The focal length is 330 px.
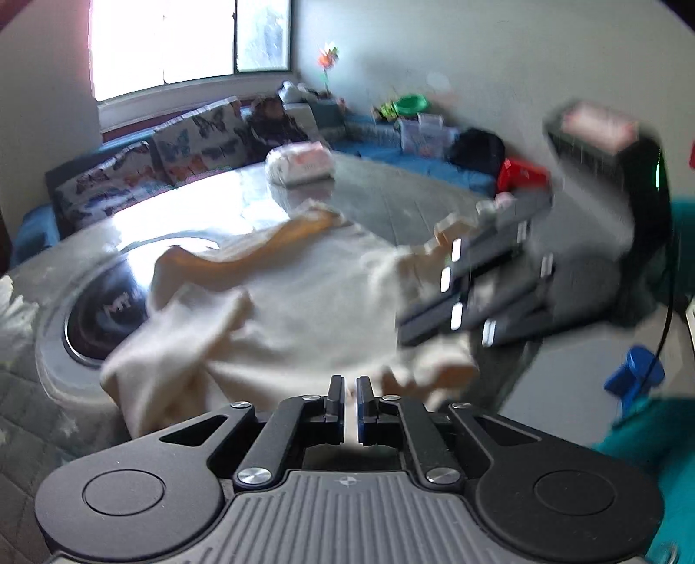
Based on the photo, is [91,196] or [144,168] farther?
[144,168]

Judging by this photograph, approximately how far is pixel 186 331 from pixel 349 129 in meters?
2.66

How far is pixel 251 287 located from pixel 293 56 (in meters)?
3.47

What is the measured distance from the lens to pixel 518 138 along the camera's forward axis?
5.754 feet

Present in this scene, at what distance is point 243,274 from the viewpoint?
1.120ft

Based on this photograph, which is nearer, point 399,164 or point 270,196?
point 270,196

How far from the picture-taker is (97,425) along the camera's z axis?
187 millimetres

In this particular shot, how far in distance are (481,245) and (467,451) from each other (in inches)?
6.61

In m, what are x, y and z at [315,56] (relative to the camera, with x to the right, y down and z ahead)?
(-0.332, -2.428, 2.440)

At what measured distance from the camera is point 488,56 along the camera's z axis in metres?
1.55

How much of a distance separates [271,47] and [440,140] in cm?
209.9

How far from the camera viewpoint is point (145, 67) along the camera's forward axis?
5.524ft

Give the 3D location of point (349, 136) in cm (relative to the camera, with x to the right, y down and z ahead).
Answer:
(-0.5, -143.6, 246.4)

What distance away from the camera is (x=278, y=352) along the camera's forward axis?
25.1cm

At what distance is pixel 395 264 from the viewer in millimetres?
335

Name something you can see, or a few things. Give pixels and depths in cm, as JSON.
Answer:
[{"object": "tissue pack", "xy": [302, 163], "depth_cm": 58.9}, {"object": "cream-white garment", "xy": [282, 304], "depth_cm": 30.6}, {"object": "table", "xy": [391, 204], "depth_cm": 52.6}]

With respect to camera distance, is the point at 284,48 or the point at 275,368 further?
the point at 284,48

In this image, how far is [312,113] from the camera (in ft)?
7.28
